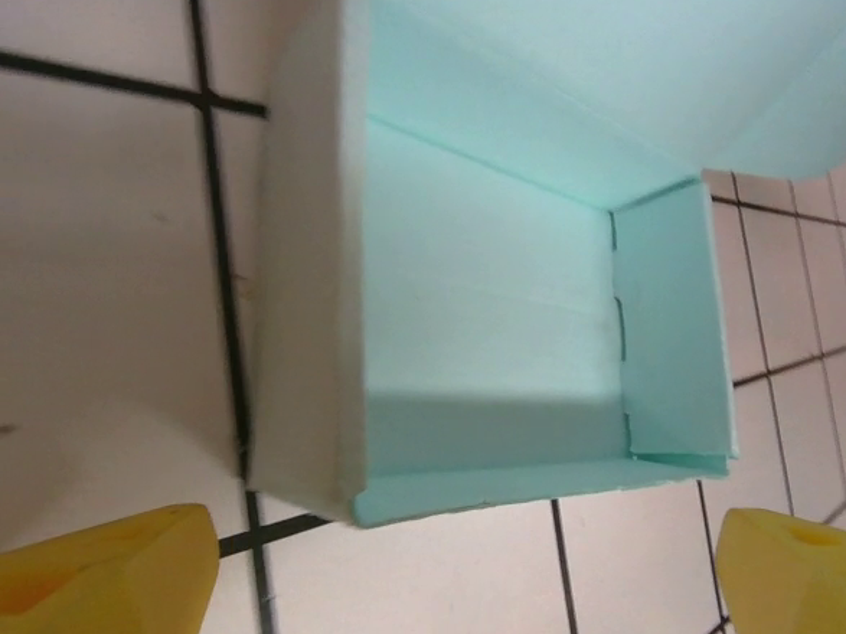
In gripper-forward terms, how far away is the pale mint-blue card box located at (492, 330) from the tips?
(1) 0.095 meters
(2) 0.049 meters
1
